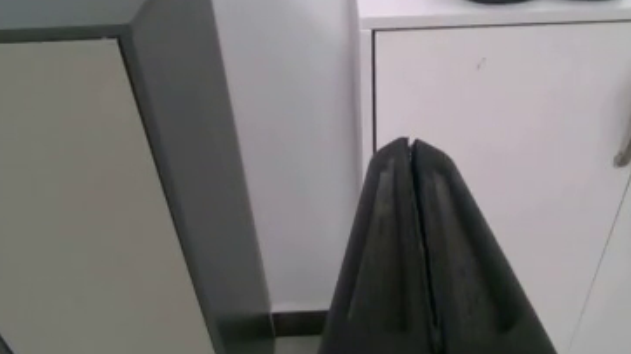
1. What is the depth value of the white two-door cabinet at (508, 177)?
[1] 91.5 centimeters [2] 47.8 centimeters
2
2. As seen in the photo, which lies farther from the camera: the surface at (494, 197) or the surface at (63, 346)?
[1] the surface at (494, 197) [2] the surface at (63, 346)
2
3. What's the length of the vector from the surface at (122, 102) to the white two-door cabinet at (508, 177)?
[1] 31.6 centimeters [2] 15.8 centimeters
1
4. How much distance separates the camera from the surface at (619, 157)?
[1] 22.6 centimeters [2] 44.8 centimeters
2
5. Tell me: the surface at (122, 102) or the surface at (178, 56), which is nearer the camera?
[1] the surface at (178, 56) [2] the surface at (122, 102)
2
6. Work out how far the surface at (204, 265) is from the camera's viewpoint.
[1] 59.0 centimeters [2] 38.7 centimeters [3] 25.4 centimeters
1
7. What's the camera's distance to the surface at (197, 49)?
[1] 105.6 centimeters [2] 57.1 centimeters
2
